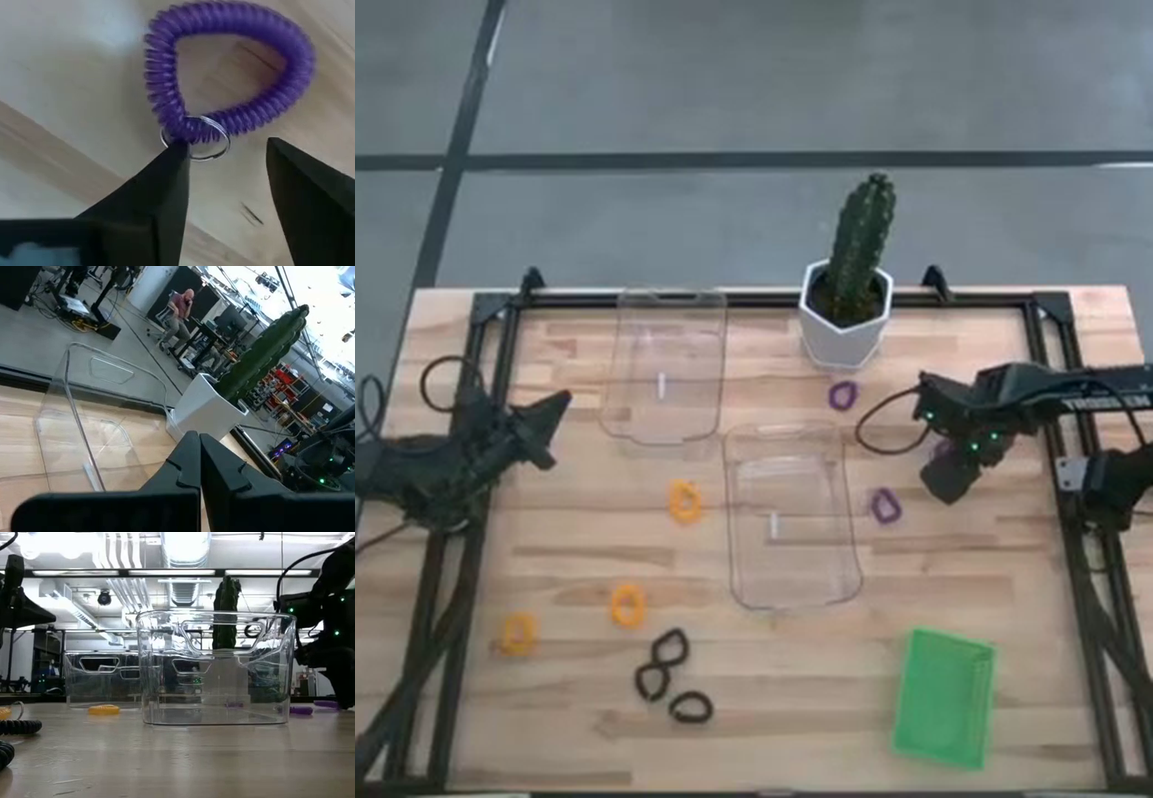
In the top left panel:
1. To aim at the purple spring keychain at (x=225, y=67), must I shift up or down in what my camera sees?
Up.
2. From where this photo was taken, how far away is the purple spring keychain at (x=225, y=67)?
Approx. 4.0 inches.
